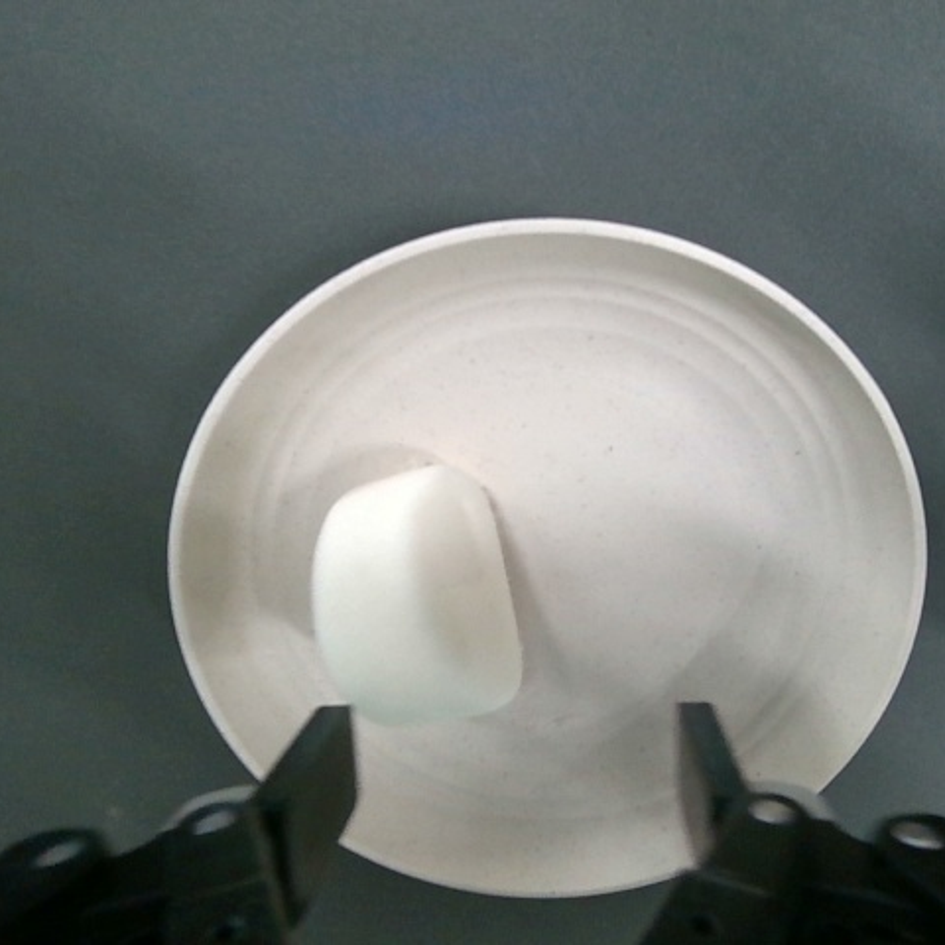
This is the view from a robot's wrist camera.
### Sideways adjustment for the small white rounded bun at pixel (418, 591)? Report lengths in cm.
left 2.5 cm

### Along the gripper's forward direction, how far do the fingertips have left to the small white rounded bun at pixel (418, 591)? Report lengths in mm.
around 21 mm

